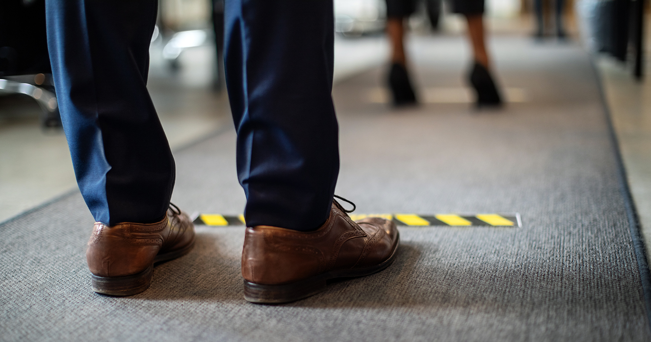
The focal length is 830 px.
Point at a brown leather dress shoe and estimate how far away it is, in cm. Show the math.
Position in the image: (313, 255)
Edges: (242, 274), (397, 235)
Size in pixels = √((397 - 242)² + (274 - 235)²) = 160 px
True size ≈ 25.2 cm
Depth = focal length · true size / size in pixels = 830 · 25.2 / 160 = 130.7 cm
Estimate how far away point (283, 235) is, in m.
1.286
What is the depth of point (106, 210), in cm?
131.4
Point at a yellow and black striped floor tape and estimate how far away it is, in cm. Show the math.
Position in the image: (394, 218)
Edges: (194, 221), (519, 221)
Size in pixels = 519 - 194 = 325 px
True size ≈ 64.2 cm
Depth = focal length · true size / size in pixels = 830 · 64.2 / 325 = 164.0 cm
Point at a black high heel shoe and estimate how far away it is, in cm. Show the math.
Position in the image: (484, 87)
Edges: (475, 62), (493, 106)
Size in pixels = √((493 - 475)² + (106 - 62)²) = 48 px
True size ≈ 16.0 cm
Depth = focal length · true size / size in pixels = 830 · 16.0 / 48 = 276.7 cm
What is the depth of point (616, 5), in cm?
295.7
